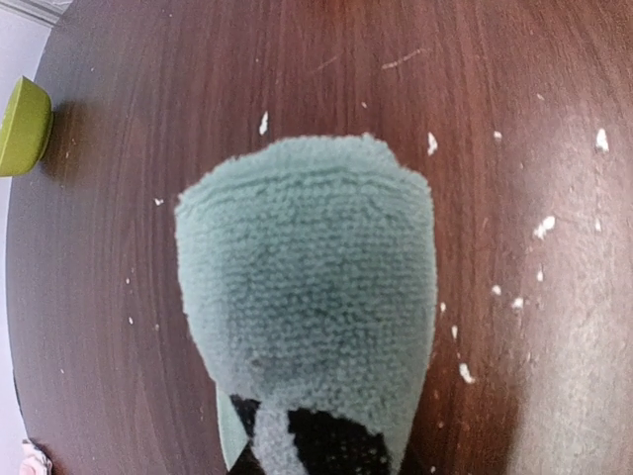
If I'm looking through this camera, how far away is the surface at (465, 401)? around 8.6 cm
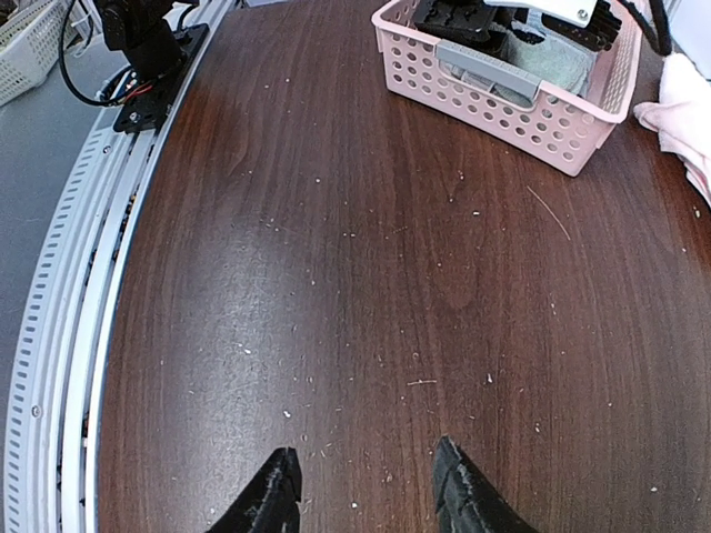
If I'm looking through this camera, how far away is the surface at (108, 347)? around 25.2 cm
